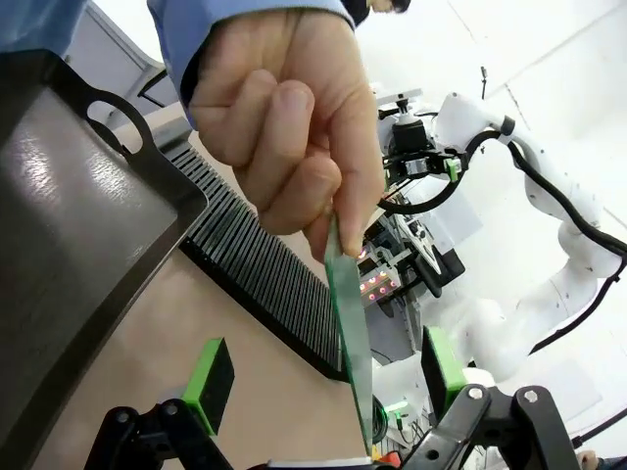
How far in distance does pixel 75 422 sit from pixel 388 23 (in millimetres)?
3906

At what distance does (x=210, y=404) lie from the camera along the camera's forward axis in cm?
10.8

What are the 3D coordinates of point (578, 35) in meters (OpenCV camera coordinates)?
(3.309, -2.553, 2.980)

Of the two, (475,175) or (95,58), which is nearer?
(95,58)

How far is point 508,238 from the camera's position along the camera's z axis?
3543 millimetres

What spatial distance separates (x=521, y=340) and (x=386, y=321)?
2.800m

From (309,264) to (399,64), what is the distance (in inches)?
134.28

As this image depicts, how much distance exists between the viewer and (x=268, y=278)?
526 mm

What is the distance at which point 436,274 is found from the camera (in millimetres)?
2858

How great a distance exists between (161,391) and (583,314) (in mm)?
873

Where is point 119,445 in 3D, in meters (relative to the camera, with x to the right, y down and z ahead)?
(-0.057, 0.060, 0.080)

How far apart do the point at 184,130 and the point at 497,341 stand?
2.442ft

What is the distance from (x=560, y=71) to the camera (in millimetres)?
3262

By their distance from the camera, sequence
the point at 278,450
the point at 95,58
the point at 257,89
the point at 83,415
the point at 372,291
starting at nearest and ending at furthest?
the point at 257,89 < the point at 83,415 < the point at 278,450 < the point at 95,58 < the point at 372,291

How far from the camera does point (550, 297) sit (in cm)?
66.8

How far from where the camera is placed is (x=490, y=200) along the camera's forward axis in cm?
398.2

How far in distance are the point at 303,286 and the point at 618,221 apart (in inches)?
137.47

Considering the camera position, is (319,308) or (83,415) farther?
(319,308)

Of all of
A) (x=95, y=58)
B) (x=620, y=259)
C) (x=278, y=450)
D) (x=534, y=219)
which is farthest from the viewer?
(x=534, y=219)

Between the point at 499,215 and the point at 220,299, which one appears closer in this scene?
the point at 220,299

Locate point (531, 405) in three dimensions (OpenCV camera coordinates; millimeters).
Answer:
(63, 48, 81)

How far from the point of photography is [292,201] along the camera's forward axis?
151 millimetres

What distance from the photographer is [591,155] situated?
10.505 feet
